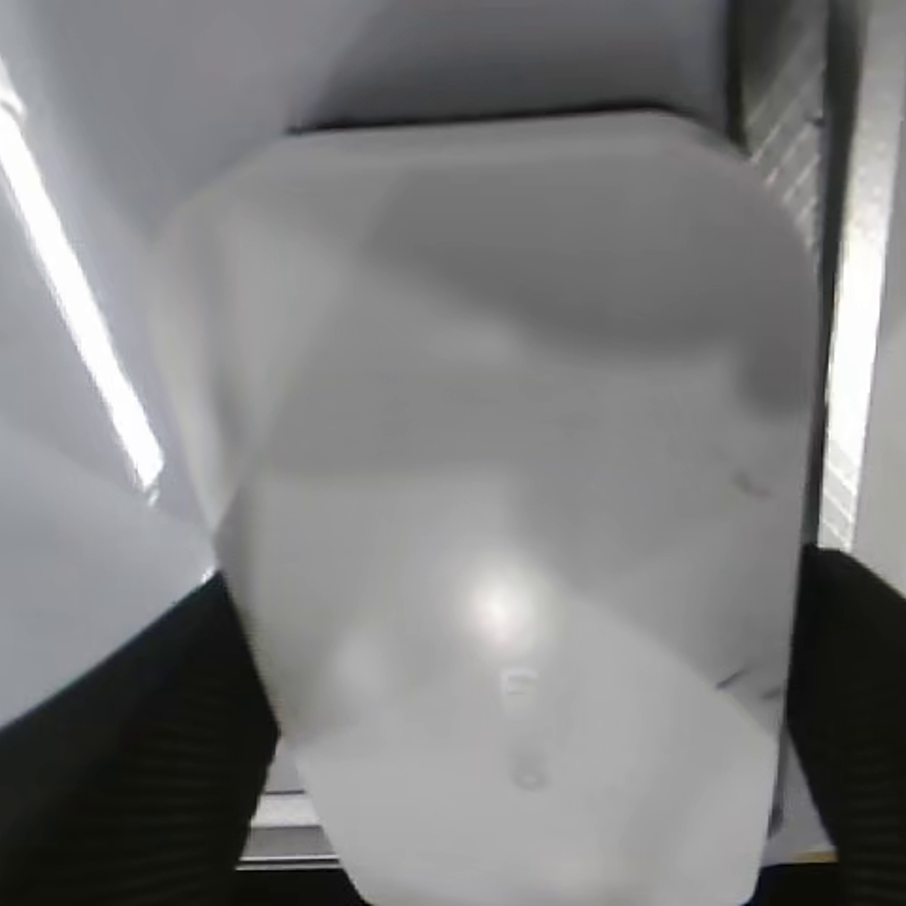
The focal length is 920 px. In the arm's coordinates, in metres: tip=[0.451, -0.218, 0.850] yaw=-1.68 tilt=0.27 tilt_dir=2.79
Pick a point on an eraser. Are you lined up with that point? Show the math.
Eraser: at (510, 512)
Going straight down, the gripper lands at: (533, 612)
Offset right in the image ≈ -0.001 m
Offset up in the image ≈ 0.032 m
Image right, in the arm's axes = (cos(yaw), sin(yaw)) = (cos(-1.68), sin(-1.68)) = (-0.109, -0.994)
Image up, in the arm's axes = (-sin(yaw), cos(yaw)) = (0.994, -0.109)
Move = offset right * image right + offset up * image up = -0.001 * (-0.109, -0.994) + 0.032 * (0.994, -0.109) = (0.032, -0.002) m
New position = tip + move = (0.451, -0.218) + (0.032, -0.002) = (0.483, -0.220) m
Distance to move = sqrt(0.032^2 + (-0.002)^2) = 0.032 m
Lined up (within 0.02 m)? 0.032 >= 0.02, so no
